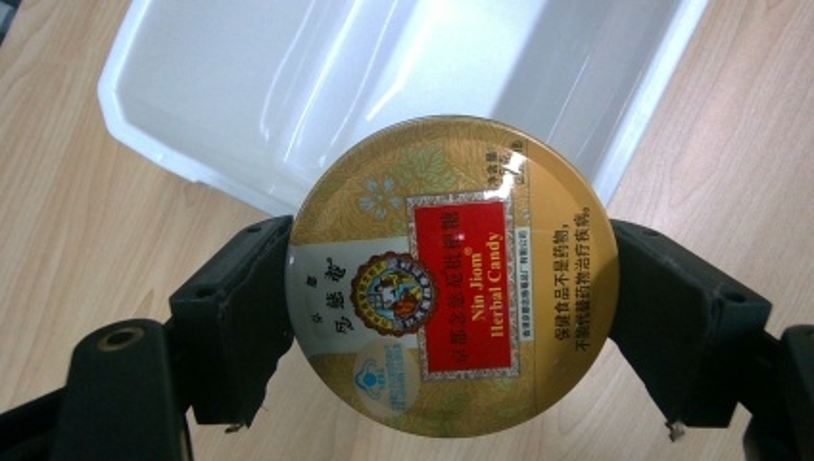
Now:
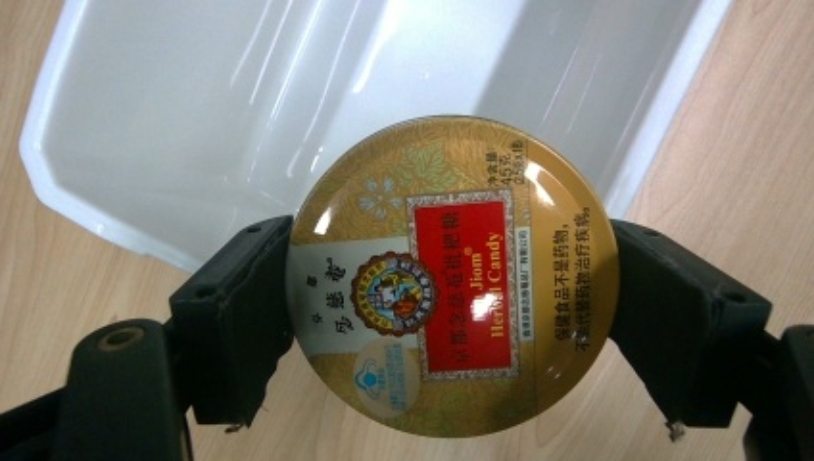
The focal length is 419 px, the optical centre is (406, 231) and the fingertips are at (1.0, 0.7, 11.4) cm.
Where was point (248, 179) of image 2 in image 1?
[284, 161]
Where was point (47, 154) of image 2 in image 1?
[120, 95]
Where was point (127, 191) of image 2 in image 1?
[184, 141]
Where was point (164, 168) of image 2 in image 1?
[214, 134]
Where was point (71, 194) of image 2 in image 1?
[137, 129]
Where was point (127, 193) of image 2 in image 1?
[184, 142]
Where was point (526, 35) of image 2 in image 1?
[546, 34]
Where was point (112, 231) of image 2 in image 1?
[171, 161]
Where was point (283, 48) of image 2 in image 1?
[319, 49]
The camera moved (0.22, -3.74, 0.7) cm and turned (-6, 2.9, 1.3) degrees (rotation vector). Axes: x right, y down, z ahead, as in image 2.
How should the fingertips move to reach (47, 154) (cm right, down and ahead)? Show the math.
In image 1: (120, 95)
Lens distortion: small
Corrected for the turn = (120, 95) rotated by (6, -2.9, -1.3) degrees = (71, 46)
Parallax in y = 46 - 154 = -108 px
Pixels from centre = 46 - 231 = -185 px
Depth = (focal length * move down - pixels from centre * move ahead) / parallax = (419 * (-3.74) - (-185) * 0.7) / (-108) = (-1567.06 - (-129.5)) / (-108) = -1437.56 / (-108) = 13.3 cm
Right of the camera: about -11.6 cm
Down from the camera: about -2.5 cm
From the fingertips = (right, down, depth) - fingertips = (-11.6, -2.5, 13.3) - (1.0, 0.7, 11.4) = (-12.6, -3.2, 1.9) cm
Would the fingertips close on that exact spot? no
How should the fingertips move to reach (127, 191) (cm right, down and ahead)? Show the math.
In image 1: (184, 141)
Lens distortion: small
Corrected for the turn = (184, 141) rotated by (6, -2.9, -1.3) degrees = (146, 96)
Parallax in y = 96 - 191 = -95 px
Pixels from centre = 96 - 231 = -135 px
Depth = (focal length * move down - pixels from centre * move ahead) / parallax = (419 * (-3.74) - (-135) * 0.7) / (-95) = (-1567.06 - (-94.5)) / (-95) = -1472.56 / (-95) = 15.5 cm
Right of the camera = (x - centre x) * depth / focal length = (127 - 406) * 15.5 / 419 = -10.3 cm
Down from the camera = (y - centre y) * depth / focal length = (191 - 231) * 15.5 / 419 = -1.5 cm
From the fingertips = (right, down, depth) - fingertips = (-10.3, -1.5, 15.5) - (1.0, 0.7, 11.4) = (-11.3, -2.2, 4.1) cm
Would the fingertips close on that exact spot? no
